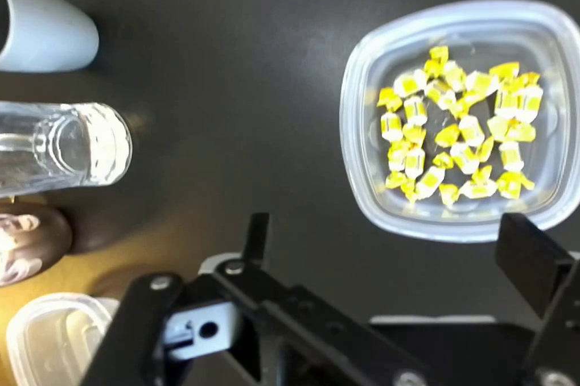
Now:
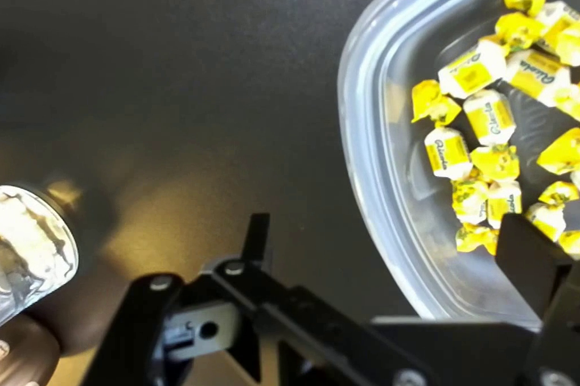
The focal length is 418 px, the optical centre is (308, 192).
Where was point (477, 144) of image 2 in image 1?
[406, 122]
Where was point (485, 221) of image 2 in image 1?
[403, 170]
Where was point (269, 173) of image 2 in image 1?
[286, 126]
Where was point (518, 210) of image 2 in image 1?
[421, 165]
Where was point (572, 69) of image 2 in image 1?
[455, 93]
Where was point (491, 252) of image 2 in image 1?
[403, 190]
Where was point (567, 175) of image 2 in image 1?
[447, 148]
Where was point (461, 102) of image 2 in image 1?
[403, 100]
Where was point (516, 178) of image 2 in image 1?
[422, 145]
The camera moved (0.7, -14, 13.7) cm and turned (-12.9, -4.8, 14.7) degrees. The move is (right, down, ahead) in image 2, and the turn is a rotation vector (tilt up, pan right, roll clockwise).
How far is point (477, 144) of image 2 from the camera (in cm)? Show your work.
Match in image 1: (406, 122)
Lens distortion: small
Without the rotation = (406, 122) rotated by (12.9, 4.8, -14.7) degrees = (416, -13)
Shift in y = -13 - 144 = -157 px
Pixels from centre = -13 - 192 = -205 px
Depth = (focal length * move down - pixels from centre * move ahead) / shift = (418 * (-14) - (-205) * 13.7) / (-157) = (-5852 - (-2808.5)) / (-157) = -3043.5 / (-157) = 19.4 cm
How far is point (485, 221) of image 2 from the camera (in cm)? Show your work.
Match in image 1: (403, 170)
Lens distortion: small
Without the rotation = (403, 170) rotated by (12.9, 4.8, -14.7) degrees = (424, 42)
Shift in y = 42 - 221 = -179 px
Pixels from centre = 42 - 192 = -150 px
Depth = (focal length * move down - pixels from centre * move ahead) / shift = (418 * (-14) - (-150) * 13.7) / (-179) = (-5852 - (-2055)) / (-179) = -3797 / (-179) = 21.2 cm
